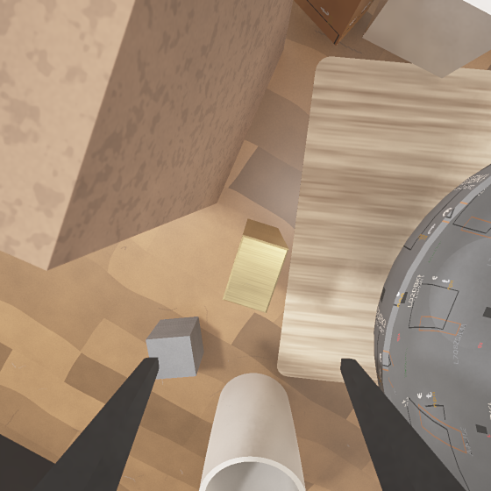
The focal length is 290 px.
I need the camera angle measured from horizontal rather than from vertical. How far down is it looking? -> 78 degrees
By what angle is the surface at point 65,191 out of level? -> 0 degrees
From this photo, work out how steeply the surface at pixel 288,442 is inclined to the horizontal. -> 89 degrees
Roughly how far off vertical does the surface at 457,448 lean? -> 32 degrees
